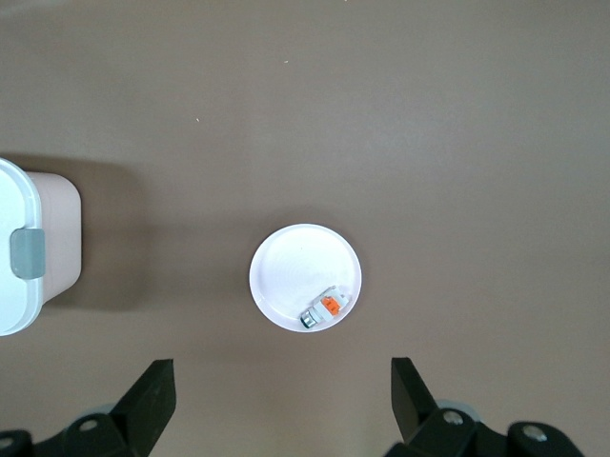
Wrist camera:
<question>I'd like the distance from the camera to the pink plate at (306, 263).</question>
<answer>61.7 centimeters</answer>
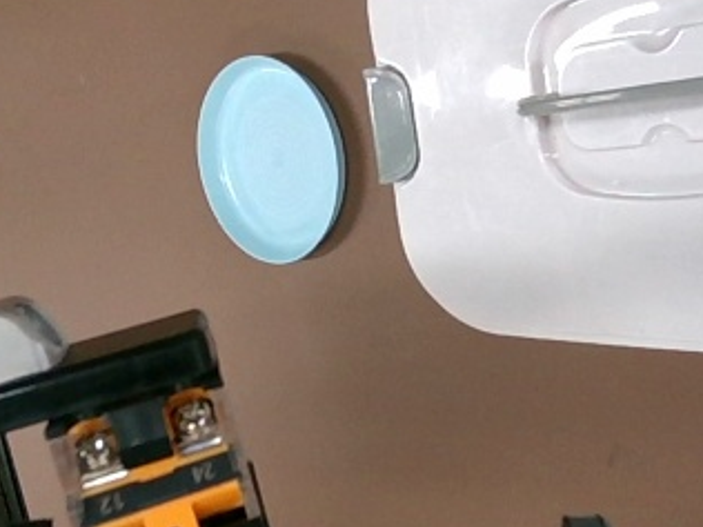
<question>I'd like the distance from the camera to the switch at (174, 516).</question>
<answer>11.3 centimeters</answer>
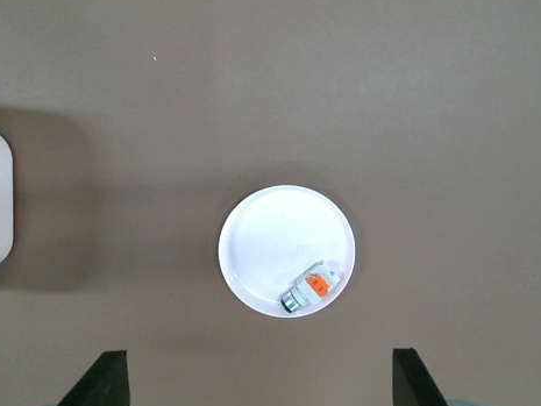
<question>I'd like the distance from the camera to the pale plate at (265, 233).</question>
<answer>62.0 centimeters</answer>
